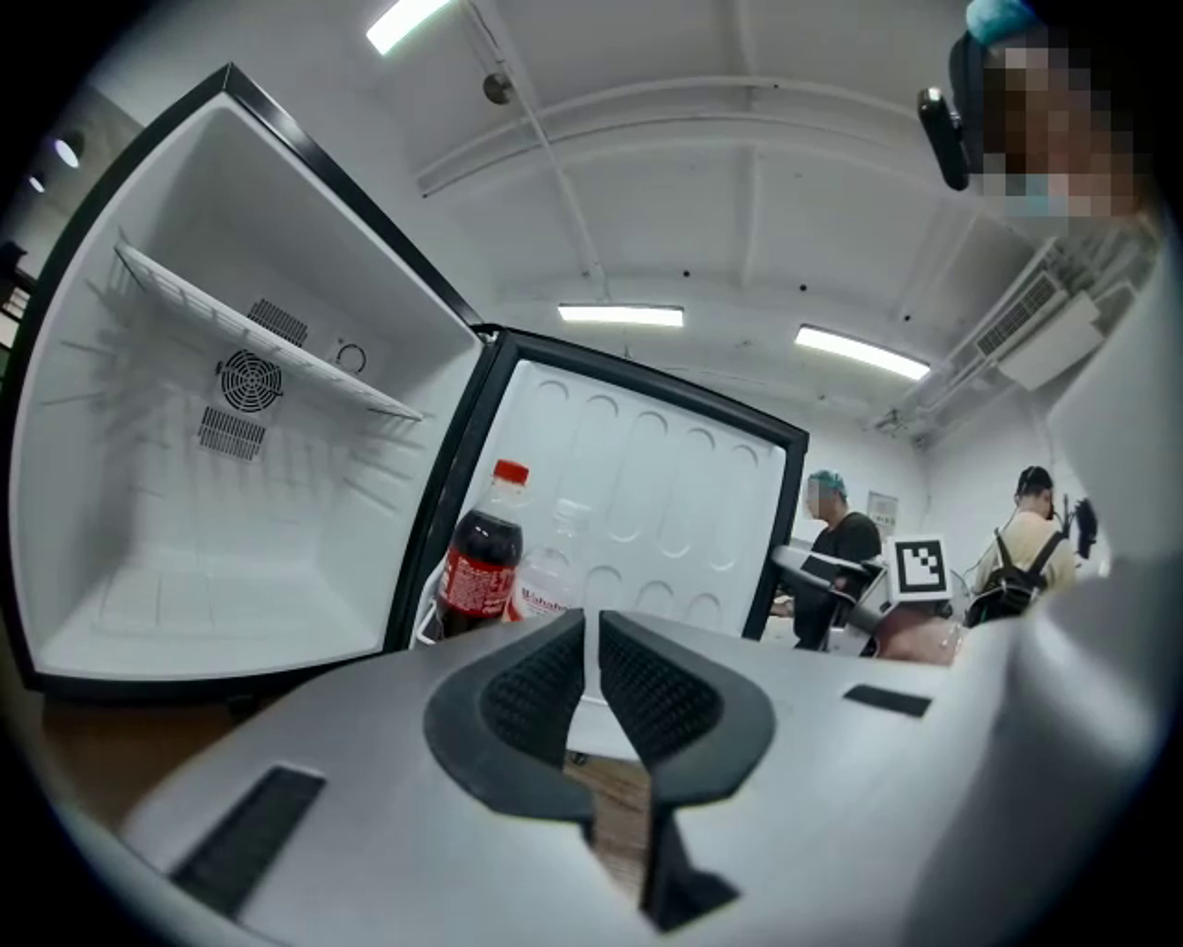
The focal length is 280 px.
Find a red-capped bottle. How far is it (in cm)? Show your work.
Position in the image: (487, 541)
Edge pixels: (452, 543), (518, 562)
Size in the image = √((518 − 452)² + (562 − 543)²) = 69 px
Actual size ≈ 5.7 cm
Distance = focal length × actual size ÷ size in the image = 280 × 5.7 ÷ 69 = 23.1 cm
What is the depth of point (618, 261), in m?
2.453
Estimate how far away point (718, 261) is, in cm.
208.5
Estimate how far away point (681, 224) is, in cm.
187.7
